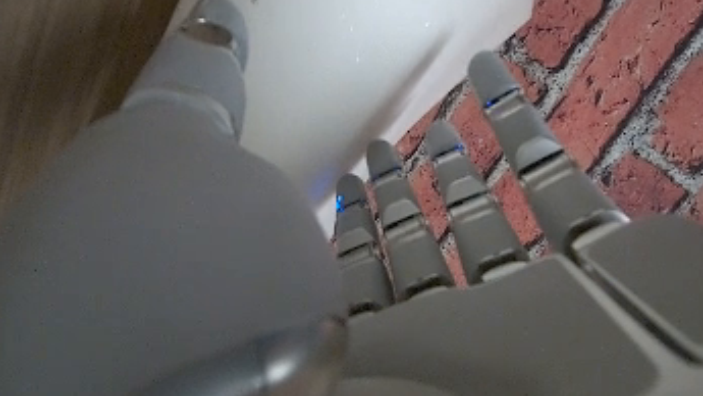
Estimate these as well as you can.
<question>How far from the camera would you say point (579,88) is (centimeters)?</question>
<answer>38.6cm</answer>
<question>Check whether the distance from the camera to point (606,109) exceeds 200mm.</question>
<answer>Yes</answer>
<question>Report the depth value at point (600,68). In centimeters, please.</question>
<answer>37.8cm</answer>
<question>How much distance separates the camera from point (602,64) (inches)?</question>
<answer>14.9in</answer>
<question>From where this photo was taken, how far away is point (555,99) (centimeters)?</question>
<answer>39.4cm</answer>
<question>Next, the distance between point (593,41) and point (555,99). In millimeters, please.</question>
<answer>52mm</answer>
